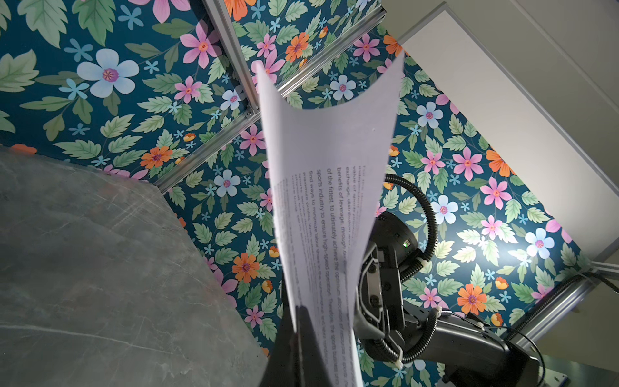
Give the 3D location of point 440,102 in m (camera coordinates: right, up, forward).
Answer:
(0.510, 0.313, 0.780)

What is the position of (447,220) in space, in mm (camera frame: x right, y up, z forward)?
(490, -78, 715)

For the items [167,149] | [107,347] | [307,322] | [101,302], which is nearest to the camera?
[307,322]

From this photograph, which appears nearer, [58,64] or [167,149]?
[58,64]

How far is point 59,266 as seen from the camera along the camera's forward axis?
0.973 feet

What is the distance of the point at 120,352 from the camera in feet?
0.967

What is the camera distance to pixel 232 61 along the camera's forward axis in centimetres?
49.3

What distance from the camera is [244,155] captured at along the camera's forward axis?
721 mm

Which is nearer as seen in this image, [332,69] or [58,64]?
[58,64]

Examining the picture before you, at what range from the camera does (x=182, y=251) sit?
1.892 feet

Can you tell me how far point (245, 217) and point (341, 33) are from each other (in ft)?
2.251

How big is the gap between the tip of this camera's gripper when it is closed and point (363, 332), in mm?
85

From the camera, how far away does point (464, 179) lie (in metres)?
0.734

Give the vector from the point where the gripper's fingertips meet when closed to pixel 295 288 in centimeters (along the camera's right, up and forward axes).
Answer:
(-0.2, 1.0, 0.4)

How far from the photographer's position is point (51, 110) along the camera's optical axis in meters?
0.355

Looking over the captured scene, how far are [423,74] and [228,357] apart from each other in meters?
1.024

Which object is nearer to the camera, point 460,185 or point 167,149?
point 167,149

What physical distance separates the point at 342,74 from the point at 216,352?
869 mm

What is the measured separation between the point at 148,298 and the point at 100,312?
0.286 ft

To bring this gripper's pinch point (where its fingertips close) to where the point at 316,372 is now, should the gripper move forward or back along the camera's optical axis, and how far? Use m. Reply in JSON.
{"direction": "back", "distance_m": 0.034}

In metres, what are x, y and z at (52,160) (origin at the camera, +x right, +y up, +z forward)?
(-0.451, 0.059, 0.394)

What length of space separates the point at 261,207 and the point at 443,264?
2.026 ft

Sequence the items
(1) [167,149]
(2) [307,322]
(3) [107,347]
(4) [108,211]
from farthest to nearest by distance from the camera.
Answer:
(1) [167,149], (4) [108,211], (3) [107,347], (2) [307,322]

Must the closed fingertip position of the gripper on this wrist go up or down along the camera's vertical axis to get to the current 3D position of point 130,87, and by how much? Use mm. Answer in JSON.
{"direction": "up", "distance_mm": 244}

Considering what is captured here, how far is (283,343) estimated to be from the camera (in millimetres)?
72

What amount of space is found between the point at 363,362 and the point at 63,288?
0.733 metres

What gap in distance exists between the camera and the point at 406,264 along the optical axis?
25.5cm
